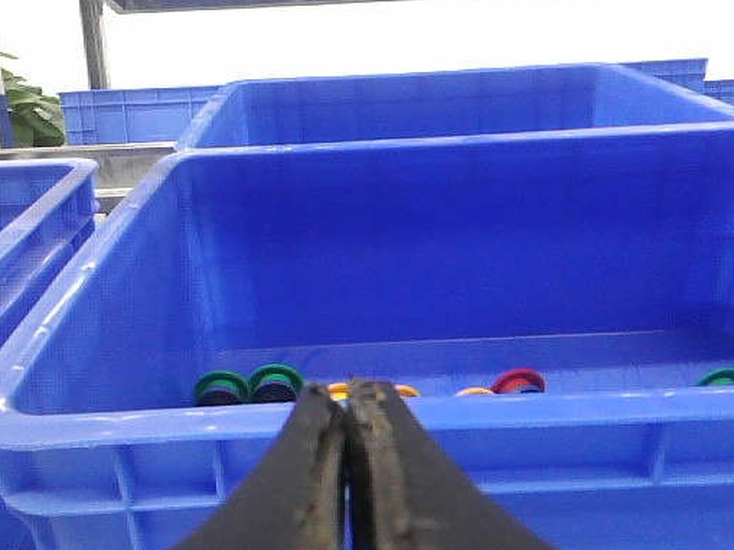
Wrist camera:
Prompt: how far away is pixel [120, 417] from the camera in this shot
I need it in centimetres. Number only.
Response: 21.1

Prompt: From this vantage point, how far off is pixel [403, 104] (centimetres)? Number only.
Response: 76.0

Prompt: which is nearer, pixel [117, 415] or pixel [162, 104]
Response: pixel [117, 415]

Prompt: i need the depth for pixel [279, 374]
I need it in centimetres. Number only.
Response: 45.7

Prompt: Could you check which is nearer to the camera, pixel [317, 423] or pixel [479, 273]?
Response: pixel [317, 423]

